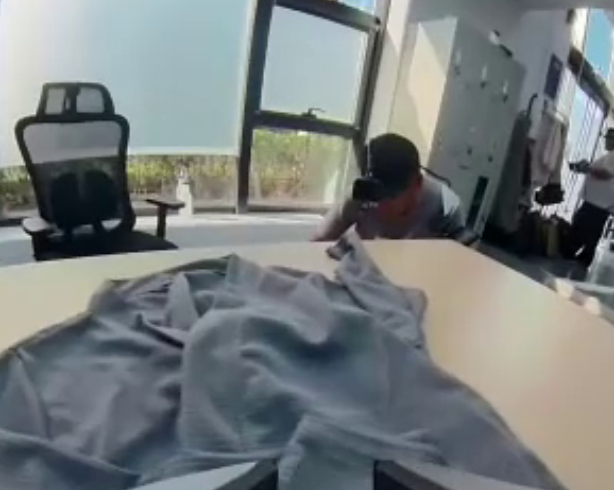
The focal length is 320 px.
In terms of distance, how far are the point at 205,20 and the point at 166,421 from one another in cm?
227.4

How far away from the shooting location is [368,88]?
233.5 cm

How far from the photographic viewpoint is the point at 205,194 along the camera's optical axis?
86.40 inches

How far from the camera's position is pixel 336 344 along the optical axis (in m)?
0.276

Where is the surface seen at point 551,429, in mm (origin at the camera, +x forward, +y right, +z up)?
(230, 242, -171)

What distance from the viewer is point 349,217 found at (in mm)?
1230

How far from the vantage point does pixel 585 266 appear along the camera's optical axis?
287.2 cm

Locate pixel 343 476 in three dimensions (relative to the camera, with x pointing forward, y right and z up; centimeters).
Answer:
(15.6, 2.1, -13.6)

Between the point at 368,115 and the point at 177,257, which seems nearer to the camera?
the point at 177,257

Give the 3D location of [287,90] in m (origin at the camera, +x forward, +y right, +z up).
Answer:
(2.157, -0.133, 1.067)

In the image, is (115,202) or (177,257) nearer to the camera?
(177,257)

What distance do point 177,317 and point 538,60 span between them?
3.895 m

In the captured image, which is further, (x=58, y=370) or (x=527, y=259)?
(x=527, y=259)

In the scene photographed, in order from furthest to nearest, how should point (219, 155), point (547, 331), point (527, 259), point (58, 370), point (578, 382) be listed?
1. point (527, 259)
2. point (219, 155)
3. point (547, 331)
4. point (578, 382)
5. point (58, 370)

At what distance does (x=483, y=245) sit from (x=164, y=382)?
125.63 inches

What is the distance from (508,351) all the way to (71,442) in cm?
46.7

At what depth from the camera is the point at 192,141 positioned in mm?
2030

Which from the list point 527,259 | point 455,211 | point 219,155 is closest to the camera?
point 455,211

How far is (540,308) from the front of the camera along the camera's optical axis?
49.6 cm

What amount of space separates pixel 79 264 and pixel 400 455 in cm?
49.5

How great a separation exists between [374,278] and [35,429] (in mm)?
428

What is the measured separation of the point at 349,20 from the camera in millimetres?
2106

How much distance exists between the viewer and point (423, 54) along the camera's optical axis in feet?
6.198
